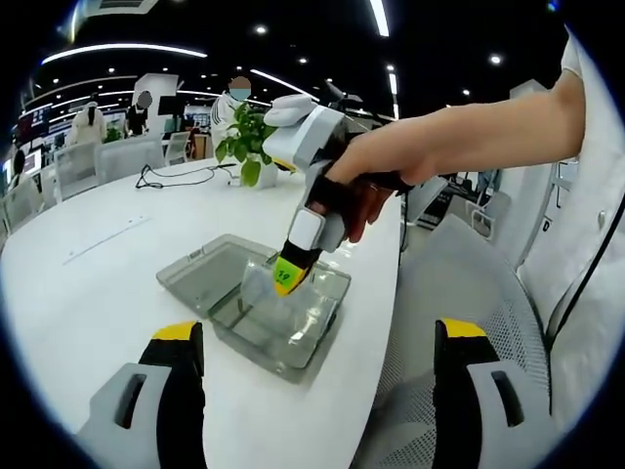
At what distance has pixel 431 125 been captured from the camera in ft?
0.403

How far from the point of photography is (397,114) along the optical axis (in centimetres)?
482.1

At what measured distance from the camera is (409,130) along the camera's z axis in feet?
0.426

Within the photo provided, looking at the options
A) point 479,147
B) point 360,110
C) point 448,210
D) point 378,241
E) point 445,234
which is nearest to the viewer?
point 479,147

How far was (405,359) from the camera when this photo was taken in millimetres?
208

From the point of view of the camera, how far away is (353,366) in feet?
0.659

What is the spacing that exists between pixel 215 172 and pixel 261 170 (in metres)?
0.349

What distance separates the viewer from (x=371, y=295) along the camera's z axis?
32.1 centimetres

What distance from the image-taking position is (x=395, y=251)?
47.0 cm

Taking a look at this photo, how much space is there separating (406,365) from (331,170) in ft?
0.784

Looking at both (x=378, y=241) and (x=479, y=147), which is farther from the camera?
(x=378, y=241)

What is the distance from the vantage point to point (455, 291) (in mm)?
229

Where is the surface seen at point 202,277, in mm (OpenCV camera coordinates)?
(-159, 62, 251)

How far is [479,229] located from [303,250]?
2641 millimetres

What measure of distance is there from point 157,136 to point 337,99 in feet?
5.529

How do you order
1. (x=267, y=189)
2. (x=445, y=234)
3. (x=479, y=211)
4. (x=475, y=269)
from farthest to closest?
(x=479, y=211), (x=267, y=189), (x=445, y=234), (x=475, y=269)

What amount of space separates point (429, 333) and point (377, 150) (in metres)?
0.232

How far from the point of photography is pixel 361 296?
0.317 metres

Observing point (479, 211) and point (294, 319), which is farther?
point (479, 211)

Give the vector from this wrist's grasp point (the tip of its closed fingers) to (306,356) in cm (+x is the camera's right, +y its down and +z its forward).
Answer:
(-1.6, 8.3, 9.1)

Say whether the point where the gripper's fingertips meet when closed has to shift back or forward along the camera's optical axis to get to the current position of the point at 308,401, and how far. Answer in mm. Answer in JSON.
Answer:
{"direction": "forward", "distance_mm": 41}

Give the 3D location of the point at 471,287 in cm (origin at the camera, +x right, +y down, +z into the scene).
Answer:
(20.4, 7.2, 20.8)

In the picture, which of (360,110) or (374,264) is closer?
(374,264)

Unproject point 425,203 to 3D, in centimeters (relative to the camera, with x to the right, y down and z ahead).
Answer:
(71.8, -19.5, 121.7)

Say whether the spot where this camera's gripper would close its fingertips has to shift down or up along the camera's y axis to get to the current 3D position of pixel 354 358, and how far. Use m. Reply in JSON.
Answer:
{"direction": "down", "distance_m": 0.092}

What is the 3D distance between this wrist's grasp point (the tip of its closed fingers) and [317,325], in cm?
14.8

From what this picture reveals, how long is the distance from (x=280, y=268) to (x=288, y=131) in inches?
4.99
